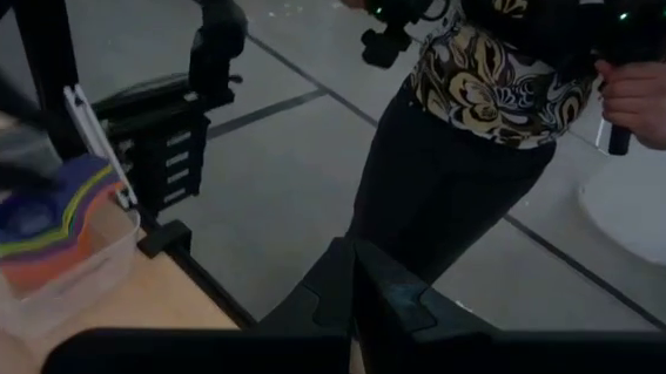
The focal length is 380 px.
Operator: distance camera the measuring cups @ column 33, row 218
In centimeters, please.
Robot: 33.9 cm
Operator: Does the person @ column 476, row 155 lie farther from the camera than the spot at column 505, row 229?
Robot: no
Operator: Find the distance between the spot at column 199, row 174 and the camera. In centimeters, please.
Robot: 71.2 cm
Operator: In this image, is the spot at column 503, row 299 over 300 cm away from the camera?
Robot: no
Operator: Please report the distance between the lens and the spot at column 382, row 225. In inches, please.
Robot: 37.3 in
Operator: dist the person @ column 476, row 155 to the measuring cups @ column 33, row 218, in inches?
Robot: 26.4 in
